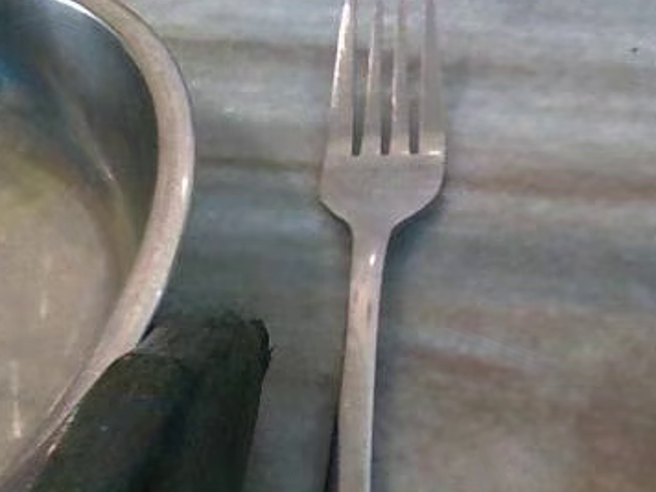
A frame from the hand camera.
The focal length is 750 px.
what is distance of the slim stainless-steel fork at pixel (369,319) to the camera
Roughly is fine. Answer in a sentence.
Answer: The slim stainless-steel fork at pixel (369,319) sits about 11 centimetres away.
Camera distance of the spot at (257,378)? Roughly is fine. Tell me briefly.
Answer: Approximately 10 centimetres.
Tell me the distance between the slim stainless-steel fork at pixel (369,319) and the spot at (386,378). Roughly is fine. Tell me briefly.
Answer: Straight line: 1 centimetre.
